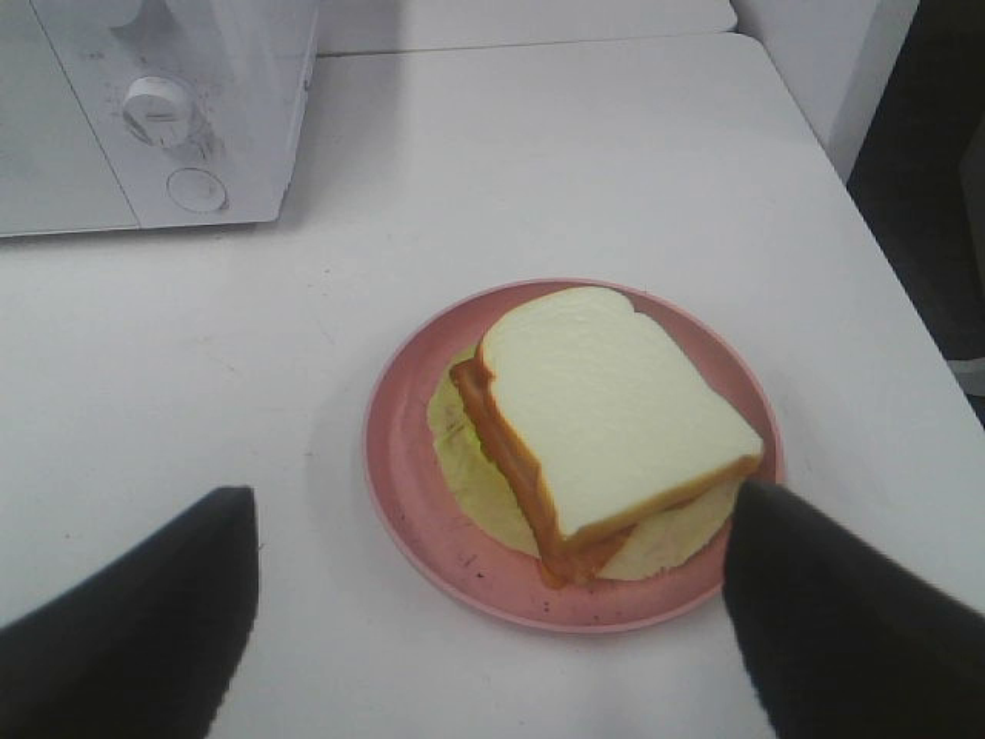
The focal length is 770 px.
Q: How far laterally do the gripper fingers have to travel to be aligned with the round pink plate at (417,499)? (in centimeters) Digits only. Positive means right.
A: -3.3
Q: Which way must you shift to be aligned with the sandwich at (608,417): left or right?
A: right
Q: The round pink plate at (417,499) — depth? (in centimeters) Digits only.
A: 39.2
